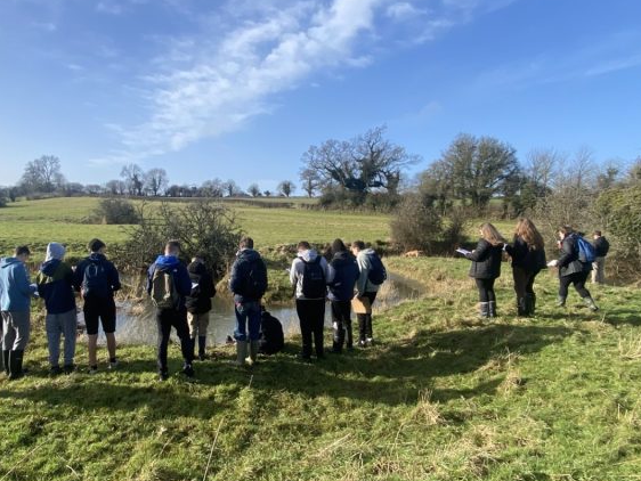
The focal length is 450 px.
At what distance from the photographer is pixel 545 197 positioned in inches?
1031

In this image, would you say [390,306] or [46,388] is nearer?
[46,388]

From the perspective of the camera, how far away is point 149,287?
672 centimetres

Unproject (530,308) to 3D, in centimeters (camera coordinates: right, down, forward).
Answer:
(438, 151, 1052)

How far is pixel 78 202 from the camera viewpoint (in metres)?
60.2

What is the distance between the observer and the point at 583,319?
10225 millimetres

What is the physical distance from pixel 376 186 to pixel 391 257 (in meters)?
32.0

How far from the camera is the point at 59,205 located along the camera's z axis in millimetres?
57703

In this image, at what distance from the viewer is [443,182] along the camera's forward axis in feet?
121

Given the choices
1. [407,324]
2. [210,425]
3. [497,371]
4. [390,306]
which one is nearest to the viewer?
[210,425]

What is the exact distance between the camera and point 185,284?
6942 mm

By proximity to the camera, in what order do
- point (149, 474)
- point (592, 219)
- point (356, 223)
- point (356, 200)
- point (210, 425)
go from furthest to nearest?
point (356, 200)
point (356, 223)
point (592, 219)
point (210, 425)
point (149, 474)

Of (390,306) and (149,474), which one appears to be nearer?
(149,474)

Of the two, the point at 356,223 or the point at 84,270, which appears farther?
the point at 356,223

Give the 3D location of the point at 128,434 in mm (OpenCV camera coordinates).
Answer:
(-2482, 2497, 5377)

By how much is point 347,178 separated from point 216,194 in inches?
884

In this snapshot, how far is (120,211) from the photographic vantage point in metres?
40.7

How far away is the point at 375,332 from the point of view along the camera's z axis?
1060cm

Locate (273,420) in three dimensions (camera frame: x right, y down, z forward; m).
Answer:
(-0.71, 2.54, 6.22)

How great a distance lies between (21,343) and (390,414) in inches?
228

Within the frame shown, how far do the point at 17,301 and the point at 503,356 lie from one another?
813 cm

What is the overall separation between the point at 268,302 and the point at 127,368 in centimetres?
924

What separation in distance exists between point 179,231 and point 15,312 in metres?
13.1
